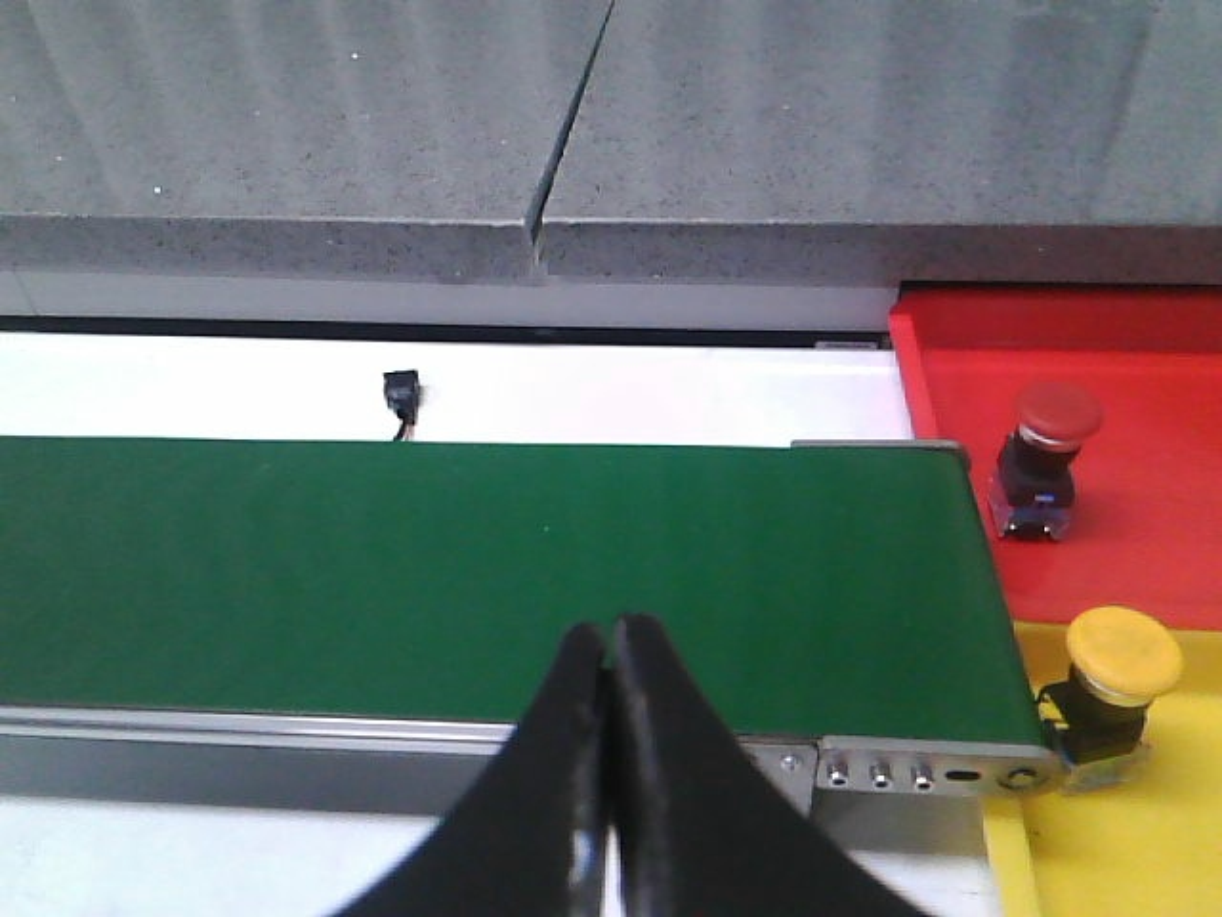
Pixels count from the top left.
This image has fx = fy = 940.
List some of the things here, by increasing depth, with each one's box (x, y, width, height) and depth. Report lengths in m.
1. yellow and black knob: [1041, 606, 143, 158]; 0.333 m
2. yellow tray: [985, 623, 237, 294]; 0.358 m
3. green board: [0, 437, 1041, 308]; 0.371 m
4. red tray: [890, 287, 332, 343]; 0.470 m
5. small black connector: [384, 369, 38, 72]; 0.573 m

